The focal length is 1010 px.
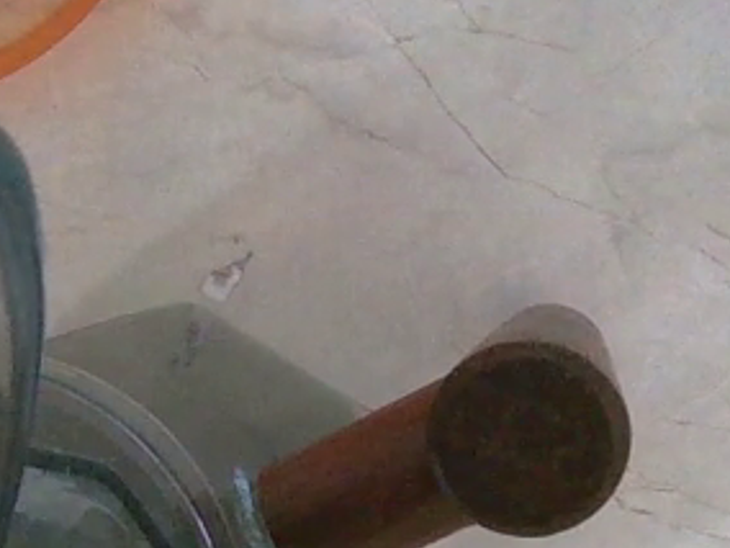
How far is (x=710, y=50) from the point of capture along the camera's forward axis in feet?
0.60

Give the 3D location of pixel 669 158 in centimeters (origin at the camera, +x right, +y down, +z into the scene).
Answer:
(5.3, -2.0, 18.5)

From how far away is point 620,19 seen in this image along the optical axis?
185mm

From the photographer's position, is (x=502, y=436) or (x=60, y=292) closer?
(x=502, y=436)

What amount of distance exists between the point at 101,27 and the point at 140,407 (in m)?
0.07

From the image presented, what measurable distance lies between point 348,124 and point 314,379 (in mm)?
47

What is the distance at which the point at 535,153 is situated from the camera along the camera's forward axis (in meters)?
0.19

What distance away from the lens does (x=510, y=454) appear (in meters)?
0.10

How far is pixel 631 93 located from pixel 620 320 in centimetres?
4.0

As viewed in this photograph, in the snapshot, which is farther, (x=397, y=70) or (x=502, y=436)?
(x=397, y=70)

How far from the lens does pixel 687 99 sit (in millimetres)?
184

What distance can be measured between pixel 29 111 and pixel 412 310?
0.08m

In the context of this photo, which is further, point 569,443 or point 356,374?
point 356,374

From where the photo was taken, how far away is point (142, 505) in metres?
0.10

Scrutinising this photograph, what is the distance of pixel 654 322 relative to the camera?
0.609 feet

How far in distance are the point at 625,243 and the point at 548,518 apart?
0.10 m

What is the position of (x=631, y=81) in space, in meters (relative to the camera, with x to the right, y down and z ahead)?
(0.046, -0.033, 0.185)

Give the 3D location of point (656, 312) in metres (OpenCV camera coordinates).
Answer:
(0.052, 0.007, 0.186)

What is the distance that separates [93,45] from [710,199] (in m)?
0.12

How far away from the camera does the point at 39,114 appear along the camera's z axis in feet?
0.63

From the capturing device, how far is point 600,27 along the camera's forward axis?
185 mm
